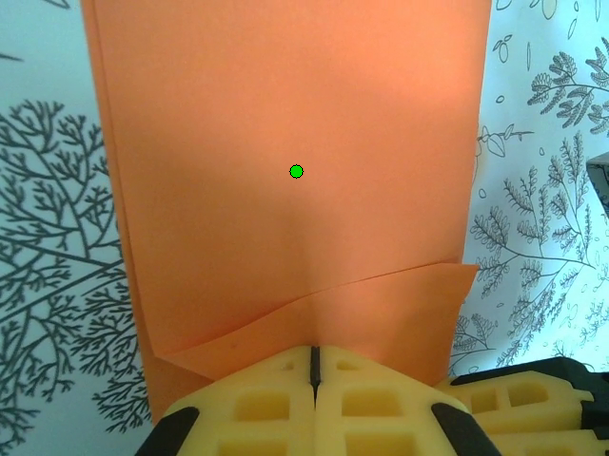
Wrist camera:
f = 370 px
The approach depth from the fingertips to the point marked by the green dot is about 1 cm.
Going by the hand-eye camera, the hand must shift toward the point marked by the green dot up.
